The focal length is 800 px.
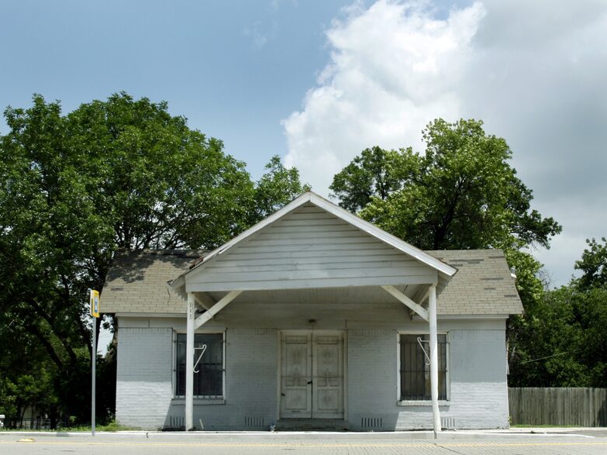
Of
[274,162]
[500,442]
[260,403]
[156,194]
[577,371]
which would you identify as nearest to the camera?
[500,442]

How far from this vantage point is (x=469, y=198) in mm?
36283

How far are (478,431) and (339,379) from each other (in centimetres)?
372

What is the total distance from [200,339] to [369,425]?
486 cm

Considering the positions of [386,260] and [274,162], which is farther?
[274,162]

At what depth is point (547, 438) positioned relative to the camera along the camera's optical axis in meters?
15.4

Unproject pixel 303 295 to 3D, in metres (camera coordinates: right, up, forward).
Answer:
(0.00, -1.69, 19.81)

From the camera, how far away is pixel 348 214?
55.0ft

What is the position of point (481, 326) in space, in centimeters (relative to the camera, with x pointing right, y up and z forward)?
(456, -255, 2048)

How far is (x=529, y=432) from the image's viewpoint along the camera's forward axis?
1827 cm

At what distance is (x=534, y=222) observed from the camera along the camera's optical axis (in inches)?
1987

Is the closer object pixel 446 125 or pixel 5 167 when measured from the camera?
pixel 5 167

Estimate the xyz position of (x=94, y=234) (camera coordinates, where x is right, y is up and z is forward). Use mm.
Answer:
(-5820, -195, 22361)

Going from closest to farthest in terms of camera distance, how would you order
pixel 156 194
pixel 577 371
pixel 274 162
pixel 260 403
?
pixel 260 403 < pixel 156 194 < pixel 274 162 < pixel 577 371

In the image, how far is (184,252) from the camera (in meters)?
24.0

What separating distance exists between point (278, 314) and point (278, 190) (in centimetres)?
1271

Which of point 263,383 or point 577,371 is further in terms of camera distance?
point 577,371

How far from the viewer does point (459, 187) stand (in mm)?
36255

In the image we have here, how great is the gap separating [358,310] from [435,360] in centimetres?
411

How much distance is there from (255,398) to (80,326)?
841 cm

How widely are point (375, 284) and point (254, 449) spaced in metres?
4.52

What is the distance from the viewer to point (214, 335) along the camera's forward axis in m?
20.7

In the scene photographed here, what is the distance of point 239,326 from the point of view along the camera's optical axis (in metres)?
20.6
